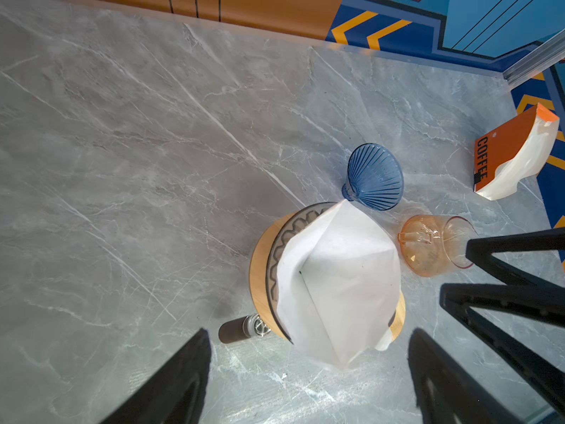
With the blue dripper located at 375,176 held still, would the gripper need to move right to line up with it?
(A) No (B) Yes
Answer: B
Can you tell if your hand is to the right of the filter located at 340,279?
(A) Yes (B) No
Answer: B
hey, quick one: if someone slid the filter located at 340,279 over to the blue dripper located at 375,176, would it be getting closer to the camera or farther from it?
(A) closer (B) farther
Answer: B
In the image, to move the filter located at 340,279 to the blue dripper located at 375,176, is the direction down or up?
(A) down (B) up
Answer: B
